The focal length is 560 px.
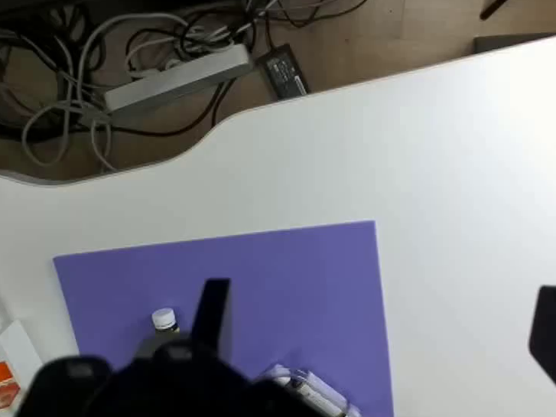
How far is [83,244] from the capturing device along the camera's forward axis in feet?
1.85

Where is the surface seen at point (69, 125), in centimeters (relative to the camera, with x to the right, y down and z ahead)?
(-51.2, -20.4, 139.7)

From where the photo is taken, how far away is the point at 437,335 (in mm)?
583

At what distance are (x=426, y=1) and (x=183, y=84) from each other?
60.4 cm

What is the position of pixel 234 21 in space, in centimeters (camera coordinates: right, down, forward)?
(-9.8, -42.1, 129.3)

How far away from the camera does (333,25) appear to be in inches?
53.79

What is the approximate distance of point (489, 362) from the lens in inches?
23.24

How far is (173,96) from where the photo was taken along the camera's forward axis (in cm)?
129.5

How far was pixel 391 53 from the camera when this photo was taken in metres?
1.38

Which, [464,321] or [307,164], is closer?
[307,164]

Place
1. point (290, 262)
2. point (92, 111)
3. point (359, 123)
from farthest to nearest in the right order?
point (92, 111)
point (290, 262)
point (359, 123)

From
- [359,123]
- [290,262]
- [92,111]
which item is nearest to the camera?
[359,123]

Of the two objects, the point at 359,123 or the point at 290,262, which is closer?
the point at 359,123

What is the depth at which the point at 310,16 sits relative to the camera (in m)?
1.36

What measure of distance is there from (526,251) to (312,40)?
94.8cm

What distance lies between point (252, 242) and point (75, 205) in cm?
17.8

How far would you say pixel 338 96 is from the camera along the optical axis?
0.52 metres

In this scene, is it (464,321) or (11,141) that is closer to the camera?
(464,321)

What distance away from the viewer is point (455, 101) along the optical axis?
0.52m

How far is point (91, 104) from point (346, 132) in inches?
39.03

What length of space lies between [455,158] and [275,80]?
0.84 m

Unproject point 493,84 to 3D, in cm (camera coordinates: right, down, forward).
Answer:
(19.4, -11.1, 51.1)

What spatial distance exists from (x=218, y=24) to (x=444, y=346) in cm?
95.6
